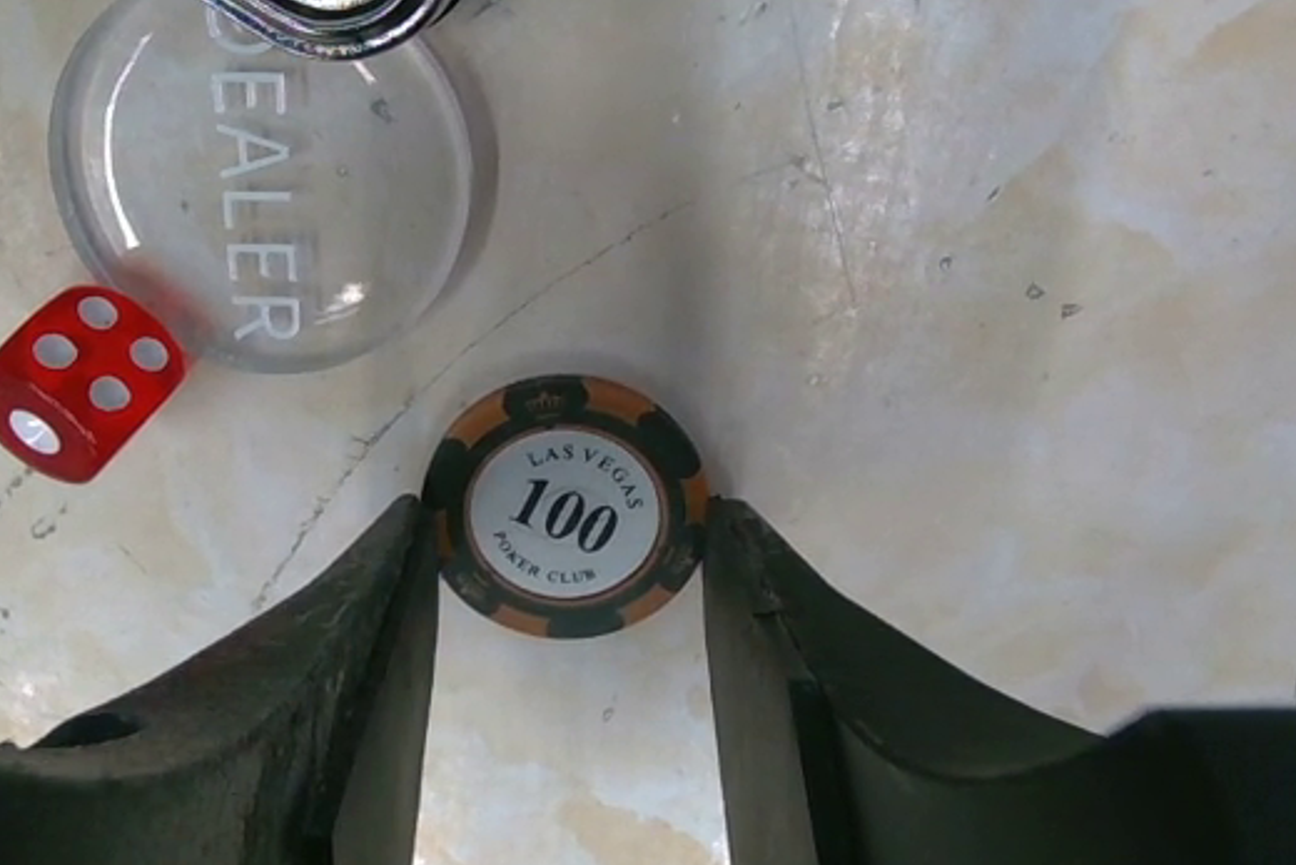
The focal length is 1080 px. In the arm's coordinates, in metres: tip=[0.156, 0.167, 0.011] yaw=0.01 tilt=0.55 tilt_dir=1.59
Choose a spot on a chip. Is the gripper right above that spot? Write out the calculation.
Chip: at (569, 472)
Going straight down, the gripper lands at: (582, 517)
Offset right in the picture ≈ -0.002 m
Offset up in the picture ≈ 0.007 m
Picture right, in the arm's axes = (cos(yaw), sin(yaw)) = (cos(0.01), sin(0.01)) = (1.000, 0.010)
Picture up, in the arm's axes = (-sin(yaw), cos(yaw)) = (-0.010, 1.000)
Move = offset right × picture right + offset up × picture up = -0.002 × (1.000, 0.010) + 0.007 × (-0.010, 1.000) = (-0.002, 0.007) m
Goal = tip + move = (0.156, 0.167) + (-0.002, 0.007) = (0.154, 0.174) m
Distance to move = √((-0.002)² + 0.007²) = 0.007 m
Lined up (within 0.02 m)? 0.007 < 0.02, so yes
